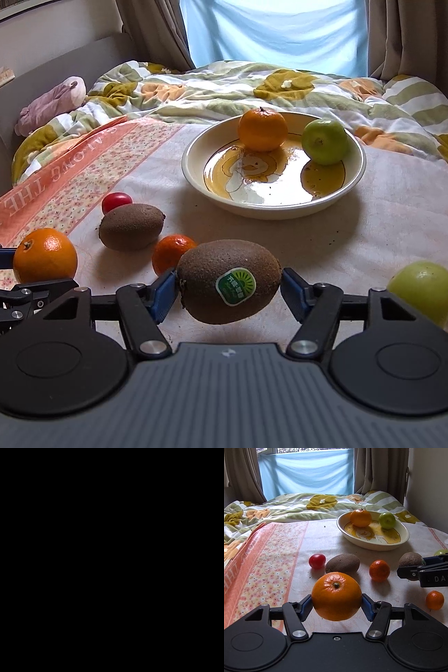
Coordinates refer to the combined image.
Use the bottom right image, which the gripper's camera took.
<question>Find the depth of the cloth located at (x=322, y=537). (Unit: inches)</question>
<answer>roughly 13.2 inches</answer>
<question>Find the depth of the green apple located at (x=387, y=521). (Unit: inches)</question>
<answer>roughly 13.2 inches</answer>
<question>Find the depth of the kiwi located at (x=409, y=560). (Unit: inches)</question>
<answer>roughly 7.1 inches</answer>
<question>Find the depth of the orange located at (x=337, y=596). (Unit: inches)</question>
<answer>roughly 4.6 inches</answer>
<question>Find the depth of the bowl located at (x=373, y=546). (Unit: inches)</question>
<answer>roughly 10.4 inches</answer>
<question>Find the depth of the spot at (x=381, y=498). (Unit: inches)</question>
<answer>roughly 41.3 inches</answer>
